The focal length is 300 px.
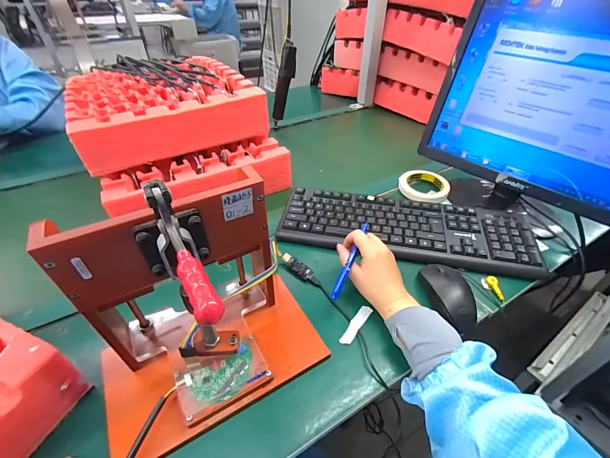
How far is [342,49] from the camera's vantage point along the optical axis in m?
1.11

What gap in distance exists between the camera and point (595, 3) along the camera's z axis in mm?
433

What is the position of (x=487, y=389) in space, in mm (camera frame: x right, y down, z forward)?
(182, 159, 298)

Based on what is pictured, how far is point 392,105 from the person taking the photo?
1.04m

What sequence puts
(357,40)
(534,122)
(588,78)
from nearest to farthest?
(588,78) < (534,122) < (357,40)

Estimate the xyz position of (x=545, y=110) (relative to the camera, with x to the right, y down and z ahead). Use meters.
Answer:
(0.403, -0.197, 0.503)

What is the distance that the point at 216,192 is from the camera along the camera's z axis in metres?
0.28

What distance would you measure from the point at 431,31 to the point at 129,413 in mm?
1061

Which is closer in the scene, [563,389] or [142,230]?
[142,230]

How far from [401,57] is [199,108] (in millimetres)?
707

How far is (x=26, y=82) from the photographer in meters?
0.95

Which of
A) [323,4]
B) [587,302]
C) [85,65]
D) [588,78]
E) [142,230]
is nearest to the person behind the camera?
[142,230]

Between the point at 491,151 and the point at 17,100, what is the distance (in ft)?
4.19

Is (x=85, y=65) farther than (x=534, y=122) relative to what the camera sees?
Yes

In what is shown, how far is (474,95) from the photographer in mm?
565

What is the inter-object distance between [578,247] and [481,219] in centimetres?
16.8

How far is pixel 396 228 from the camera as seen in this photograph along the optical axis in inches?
20.99

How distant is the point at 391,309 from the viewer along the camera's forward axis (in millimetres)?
393

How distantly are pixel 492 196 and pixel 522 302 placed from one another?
46.8 cm

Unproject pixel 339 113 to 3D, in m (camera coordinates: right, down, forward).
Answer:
(0.121, -0.401, 1.048)

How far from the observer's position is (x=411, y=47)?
90.8 cm

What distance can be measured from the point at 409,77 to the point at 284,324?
0.90 m

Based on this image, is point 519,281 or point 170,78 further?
point 170,78
